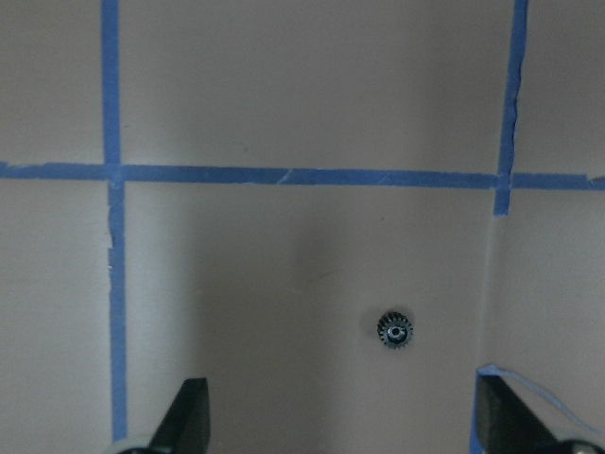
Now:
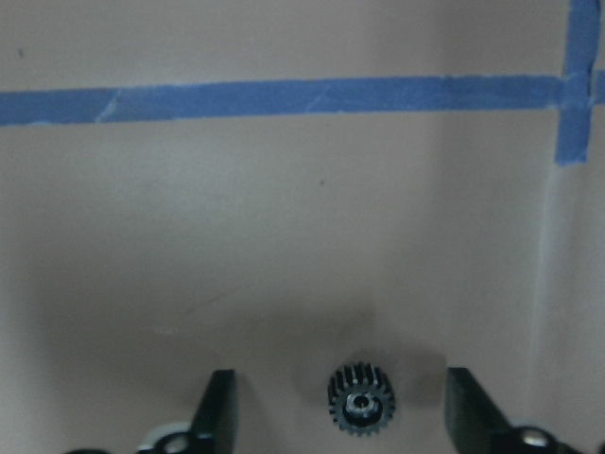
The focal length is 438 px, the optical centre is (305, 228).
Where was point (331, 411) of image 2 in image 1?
[381, 334]
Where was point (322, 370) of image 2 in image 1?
[375, 315]
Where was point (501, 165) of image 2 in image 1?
[468, 214]
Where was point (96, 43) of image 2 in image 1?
[282, 147]
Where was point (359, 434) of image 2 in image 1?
[394, 347]
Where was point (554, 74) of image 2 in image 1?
[493, 173]
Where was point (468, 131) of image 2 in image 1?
[453, 198]
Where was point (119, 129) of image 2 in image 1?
[287, 187]
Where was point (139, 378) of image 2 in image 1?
[279, 316]
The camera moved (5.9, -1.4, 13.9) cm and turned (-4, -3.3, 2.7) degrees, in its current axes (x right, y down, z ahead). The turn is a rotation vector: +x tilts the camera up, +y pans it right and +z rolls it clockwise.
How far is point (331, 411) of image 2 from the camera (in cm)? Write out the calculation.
Match in image 1: (381, 334)
Lens distortion: small
Without the rotation = (381, 334) rotated by (4, 3.3, -2.7) degrees = (410, 299)
Shift in y = 299 - 411 = -112 px
Pixels from centre = 299 - 228 = 71 px
Depth = (focal length · move down - pixels from centre · move ahead) / shift = (438 · (-1.4) - 71 · 13.9) / (-112) = (-613.2 - 986.9) / (-112) = -1600.1 / (-112) = 14.3 cm
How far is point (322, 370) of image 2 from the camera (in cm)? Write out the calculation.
Match in image 1: (375, 315)
Lens distortion: small
Without the rotation = (375, 315) rotated by (4, 3.3, -2.7) degrees = (404, 280)
Shift in y = 280 - 370 = -90 px
Pixels from centre = 280 - 228 = 52 px
Depth = (focal length · move down - pixels from centre · move ahead) / shift = (438 · (-1.4) - 52 · 13.9) / (-90) = (-613.2 - 722.8) / (-90) = -1336 / (-90) = 14.8 cm
